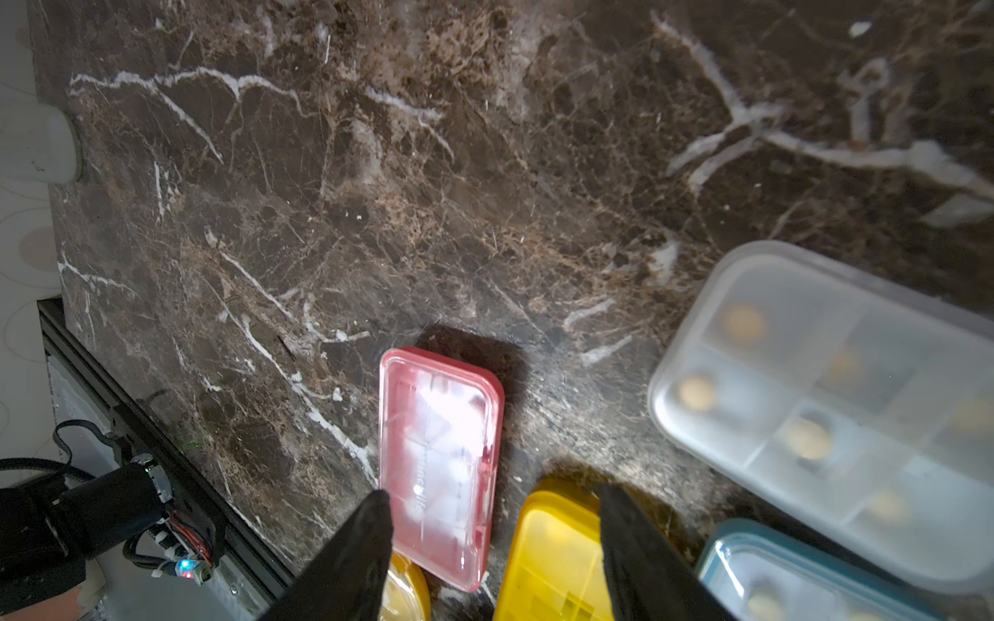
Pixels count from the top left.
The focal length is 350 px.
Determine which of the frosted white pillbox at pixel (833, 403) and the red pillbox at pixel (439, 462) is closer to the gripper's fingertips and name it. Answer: The red pillbox.
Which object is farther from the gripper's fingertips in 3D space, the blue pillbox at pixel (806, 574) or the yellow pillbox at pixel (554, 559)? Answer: The blue pillbox.
